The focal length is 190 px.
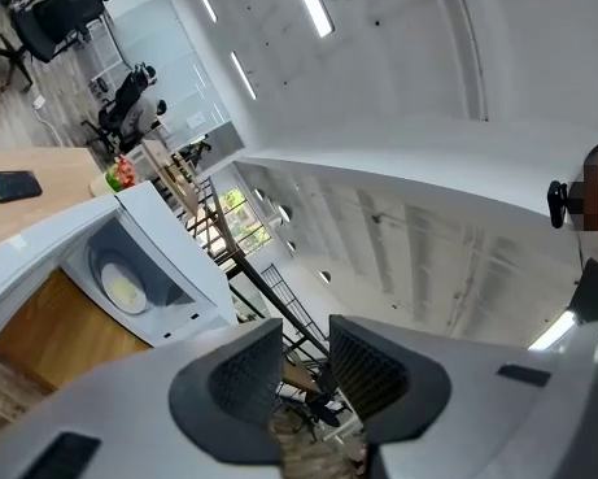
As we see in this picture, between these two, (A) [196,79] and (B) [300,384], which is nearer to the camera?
(B) [300,384]

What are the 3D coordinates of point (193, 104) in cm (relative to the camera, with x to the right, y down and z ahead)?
(-260.8, -323.7, 381.7)

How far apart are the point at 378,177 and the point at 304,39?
316.2 cm

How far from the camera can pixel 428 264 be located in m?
3.247

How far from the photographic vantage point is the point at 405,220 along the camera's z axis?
315.6 cm

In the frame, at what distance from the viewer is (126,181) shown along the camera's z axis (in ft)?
1.866

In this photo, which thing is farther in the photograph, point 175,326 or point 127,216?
point 175,326

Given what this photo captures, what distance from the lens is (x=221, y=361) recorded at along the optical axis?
0.223 feet

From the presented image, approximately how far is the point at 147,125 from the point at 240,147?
10.643ft

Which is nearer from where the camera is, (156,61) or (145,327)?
(145,327)

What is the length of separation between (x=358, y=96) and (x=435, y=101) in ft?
4.045

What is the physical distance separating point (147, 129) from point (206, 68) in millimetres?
3107

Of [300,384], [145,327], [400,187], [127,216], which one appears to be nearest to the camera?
[127,216]

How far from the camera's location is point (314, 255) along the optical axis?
618.9cm

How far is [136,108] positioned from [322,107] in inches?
119.36

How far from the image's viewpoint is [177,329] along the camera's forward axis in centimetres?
46.4

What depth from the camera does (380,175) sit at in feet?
4.268

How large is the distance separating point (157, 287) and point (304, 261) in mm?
5721

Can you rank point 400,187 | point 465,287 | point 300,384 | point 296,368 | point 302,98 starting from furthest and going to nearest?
point 302,98
point 465,287
point 296,368
point 300,384
point 400,187

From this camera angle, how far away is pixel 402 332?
0.267 feet

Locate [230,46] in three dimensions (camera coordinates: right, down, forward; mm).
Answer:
(-1717, -4614, 3306)

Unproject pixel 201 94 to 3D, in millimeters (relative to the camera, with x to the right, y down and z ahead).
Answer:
(-2425, -3501, 3772)

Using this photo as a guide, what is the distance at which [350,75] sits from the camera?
229.7 centimetres
